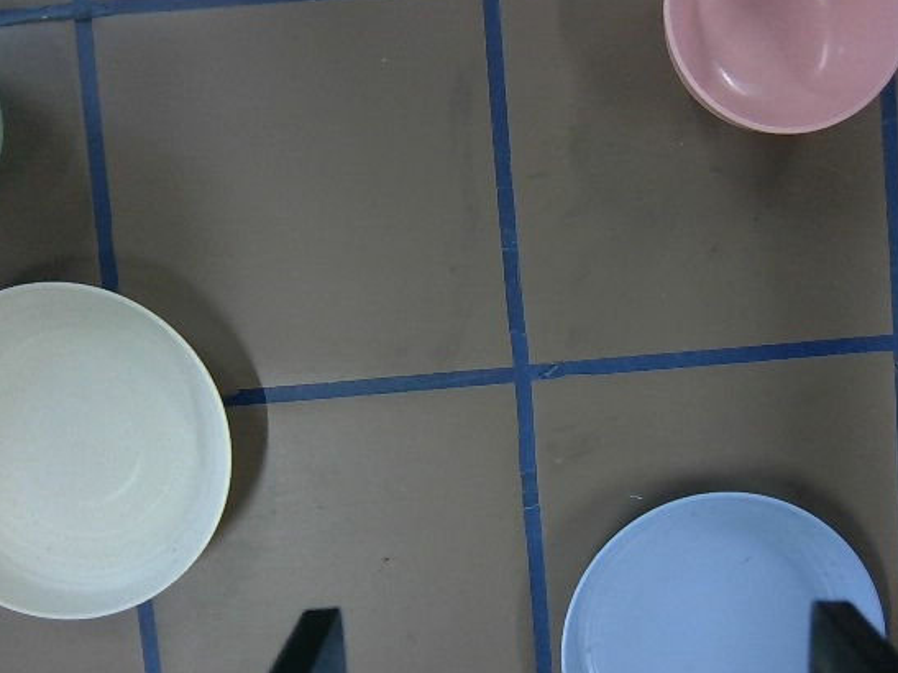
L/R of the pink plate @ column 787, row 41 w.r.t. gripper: Right
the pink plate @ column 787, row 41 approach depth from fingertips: 0.320 m
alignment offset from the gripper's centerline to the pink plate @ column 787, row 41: 0.149 m to the right / 0.205 m up
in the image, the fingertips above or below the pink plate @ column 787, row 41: Below
